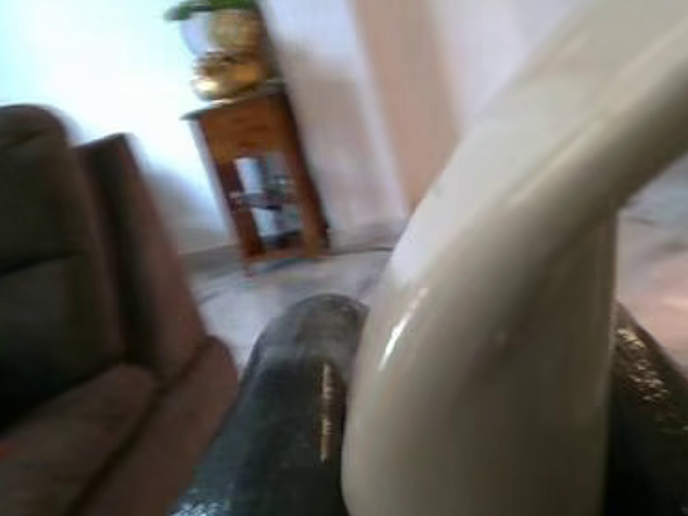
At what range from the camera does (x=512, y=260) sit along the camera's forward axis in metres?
0.066

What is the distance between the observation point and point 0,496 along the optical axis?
0.861 meters

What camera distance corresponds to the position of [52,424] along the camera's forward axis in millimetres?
977

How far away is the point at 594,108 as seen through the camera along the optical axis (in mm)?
65

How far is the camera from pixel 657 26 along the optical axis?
0.211ft

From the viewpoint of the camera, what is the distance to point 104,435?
0.982 meters

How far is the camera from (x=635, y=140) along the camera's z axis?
6.3 centimetres

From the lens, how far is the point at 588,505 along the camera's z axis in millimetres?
60

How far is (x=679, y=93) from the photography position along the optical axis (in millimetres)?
61
